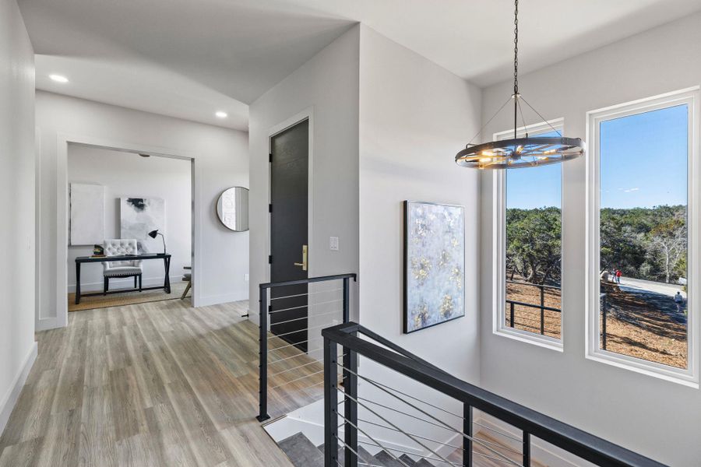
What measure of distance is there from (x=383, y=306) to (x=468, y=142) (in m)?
2.06

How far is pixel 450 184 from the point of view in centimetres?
333

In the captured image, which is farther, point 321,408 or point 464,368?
point 464,368

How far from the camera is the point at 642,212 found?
275 centimetres

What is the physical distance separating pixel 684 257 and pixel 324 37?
3.37 meters

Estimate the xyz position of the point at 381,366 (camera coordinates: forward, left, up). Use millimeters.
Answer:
(2709, -254, -1103)

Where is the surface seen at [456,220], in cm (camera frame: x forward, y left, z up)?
(333, -107, 13)

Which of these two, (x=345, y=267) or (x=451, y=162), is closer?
(x=345, y=267)

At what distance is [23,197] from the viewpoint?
2.60 metres

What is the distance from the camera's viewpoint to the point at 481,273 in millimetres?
3672

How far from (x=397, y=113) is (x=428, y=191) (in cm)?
77

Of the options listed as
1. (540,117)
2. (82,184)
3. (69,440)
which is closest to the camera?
(69,440)

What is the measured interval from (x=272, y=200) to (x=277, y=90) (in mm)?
1206

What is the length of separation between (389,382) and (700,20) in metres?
3.57

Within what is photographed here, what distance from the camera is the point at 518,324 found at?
11.5 feet

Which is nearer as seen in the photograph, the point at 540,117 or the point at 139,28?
the point at 139,28

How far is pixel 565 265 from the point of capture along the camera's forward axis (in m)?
3.06

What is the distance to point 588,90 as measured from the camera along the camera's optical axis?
2920mm

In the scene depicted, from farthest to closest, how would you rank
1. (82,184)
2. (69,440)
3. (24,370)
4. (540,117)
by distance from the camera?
(82,184) → (540,117) → (24,370) → (69,440)

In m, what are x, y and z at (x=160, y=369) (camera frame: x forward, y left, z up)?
(2.80, 1.62, -1.16)

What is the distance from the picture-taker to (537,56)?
9.89ft

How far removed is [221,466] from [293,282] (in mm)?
1056

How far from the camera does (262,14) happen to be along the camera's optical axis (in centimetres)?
246
